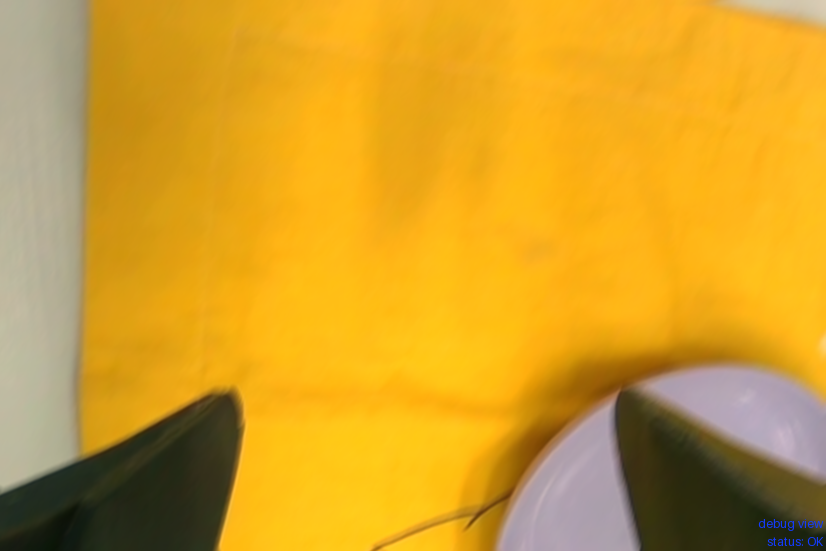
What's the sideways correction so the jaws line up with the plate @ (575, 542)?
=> right: 7.7 cm
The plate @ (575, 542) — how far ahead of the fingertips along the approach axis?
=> 5.1 cm
